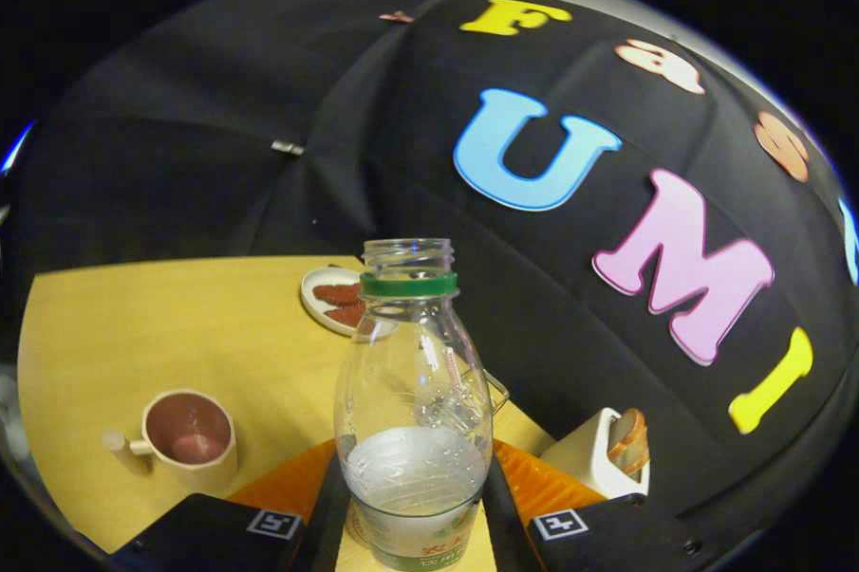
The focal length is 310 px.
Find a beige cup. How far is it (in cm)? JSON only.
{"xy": [188, 430], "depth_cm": 23.0}
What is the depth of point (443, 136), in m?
0.632
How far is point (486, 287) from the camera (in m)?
0.647
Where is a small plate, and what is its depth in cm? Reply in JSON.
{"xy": [326, 276], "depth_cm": 69.7}
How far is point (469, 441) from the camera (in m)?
0.098
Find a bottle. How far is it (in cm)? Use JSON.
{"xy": [411, 399], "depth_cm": 9.4}
